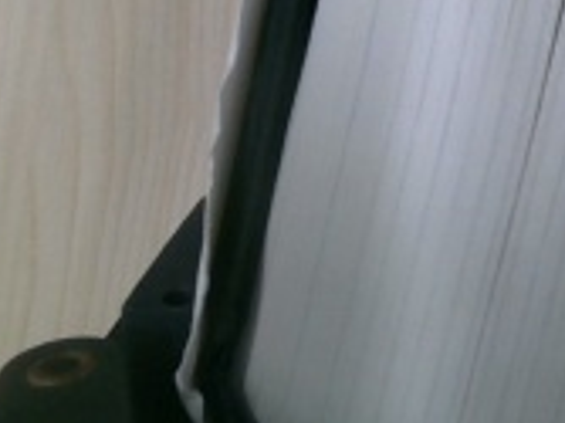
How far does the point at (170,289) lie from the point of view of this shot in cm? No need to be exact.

Approx. 9 cm

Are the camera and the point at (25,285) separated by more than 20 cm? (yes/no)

Yes

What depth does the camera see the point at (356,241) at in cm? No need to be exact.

Approx. 8 cm

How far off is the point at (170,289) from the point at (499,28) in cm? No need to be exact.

Approx. 5 cm

